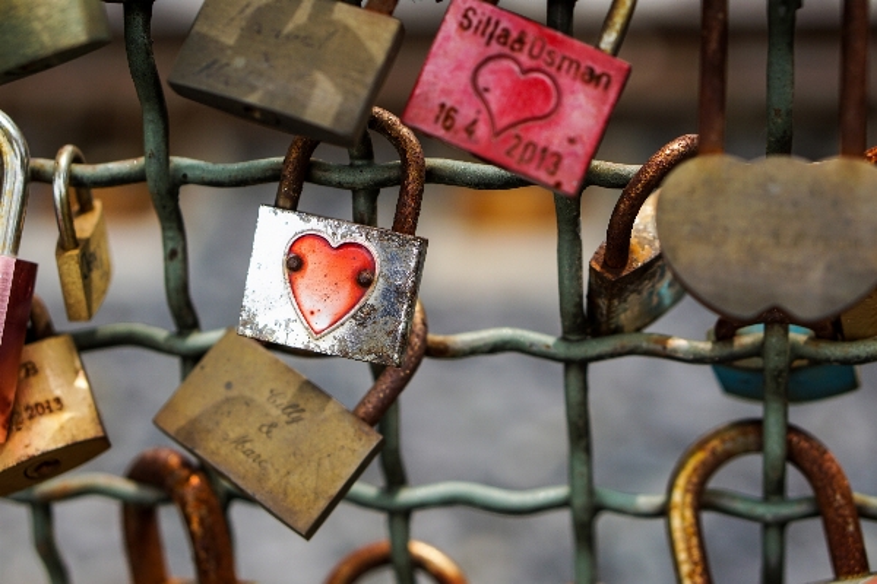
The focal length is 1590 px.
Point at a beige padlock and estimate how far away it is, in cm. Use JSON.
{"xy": [79, 243], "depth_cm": 39.8}
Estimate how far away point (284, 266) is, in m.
0.355
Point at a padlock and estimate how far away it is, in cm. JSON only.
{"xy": [281, 425], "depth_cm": 37.4}
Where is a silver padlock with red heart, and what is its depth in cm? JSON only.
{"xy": [338, 266], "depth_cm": 35.2}
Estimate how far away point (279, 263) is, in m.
0.355
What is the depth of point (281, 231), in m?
0.356
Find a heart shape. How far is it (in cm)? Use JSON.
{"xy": [328, 279], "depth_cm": 35.2}
